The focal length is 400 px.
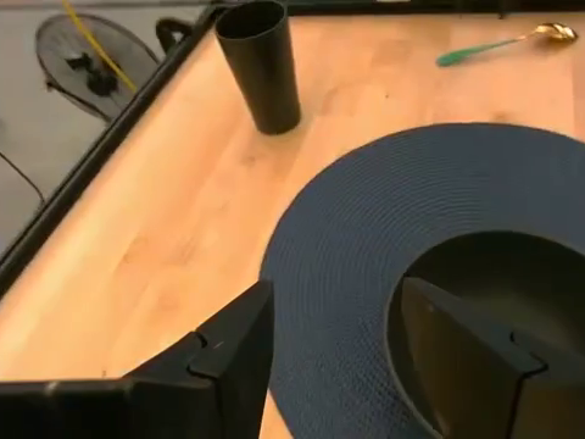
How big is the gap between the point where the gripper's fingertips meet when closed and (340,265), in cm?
25.4

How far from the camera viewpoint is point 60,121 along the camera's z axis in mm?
2270

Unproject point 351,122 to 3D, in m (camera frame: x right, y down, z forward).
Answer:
(0.071, -0.116, 0.474)

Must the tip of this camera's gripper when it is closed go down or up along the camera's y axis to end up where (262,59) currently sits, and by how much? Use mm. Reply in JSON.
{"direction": "up", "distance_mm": 183}

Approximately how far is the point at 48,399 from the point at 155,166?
49.3cm

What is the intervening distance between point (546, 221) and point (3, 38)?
4031 millimetres

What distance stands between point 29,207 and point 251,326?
2.18 meters

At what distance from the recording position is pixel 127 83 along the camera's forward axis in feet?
5.79

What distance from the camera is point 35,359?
0.37 m

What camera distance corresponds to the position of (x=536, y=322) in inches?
10.82

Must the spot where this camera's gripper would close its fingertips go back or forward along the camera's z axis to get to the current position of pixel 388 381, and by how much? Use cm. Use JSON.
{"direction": "forward", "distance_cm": 18.5}

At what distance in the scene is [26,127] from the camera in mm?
2308

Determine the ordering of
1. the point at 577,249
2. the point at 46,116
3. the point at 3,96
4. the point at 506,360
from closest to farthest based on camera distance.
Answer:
the point at 506,360 < the point at 577,249 < the point at 46,116 < the point at 3,96

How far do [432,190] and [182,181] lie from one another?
28.3 cm

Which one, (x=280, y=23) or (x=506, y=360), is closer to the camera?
(x=506, y=360)

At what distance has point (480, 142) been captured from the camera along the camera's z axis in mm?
410

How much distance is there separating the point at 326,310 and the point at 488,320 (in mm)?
268

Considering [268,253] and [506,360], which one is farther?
[268,253]

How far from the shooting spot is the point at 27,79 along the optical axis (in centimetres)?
266.0

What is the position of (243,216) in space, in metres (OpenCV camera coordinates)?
(-0.052, -0.003, 0.422)

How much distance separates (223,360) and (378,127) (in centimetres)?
43.1

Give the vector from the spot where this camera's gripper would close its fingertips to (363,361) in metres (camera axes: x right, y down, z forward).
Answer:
(0.044, 0.091, 0.197)

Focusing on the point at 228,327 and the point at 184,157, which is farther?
the point at 184,157

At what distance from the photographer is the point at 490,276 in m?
0.28

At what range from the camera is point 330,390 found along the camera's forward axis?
11.75 inches

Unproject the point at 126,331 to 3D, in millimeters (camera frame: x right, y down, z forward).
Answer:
(-155, 104, 368)

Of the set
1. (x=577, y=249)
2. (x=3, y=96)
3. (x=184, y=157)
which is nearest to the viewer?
(x=577, y=249)
